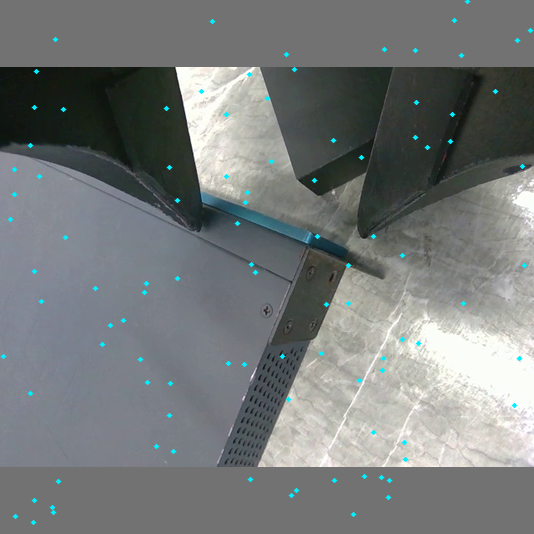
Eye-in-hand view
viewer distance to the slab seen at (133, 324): 16.9 centimetres
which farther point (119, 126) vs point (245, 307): point (245, 307)
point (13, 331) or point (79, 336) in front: point (79, 336)
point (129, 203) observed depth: 18.5 centimetres
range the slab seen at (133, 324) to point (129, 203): 6.8 centimetres
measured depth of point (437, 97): 8.3 centimetres
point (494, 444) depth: 12.0 centimetres
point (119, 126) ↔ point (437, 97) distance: 7.7 centimetres
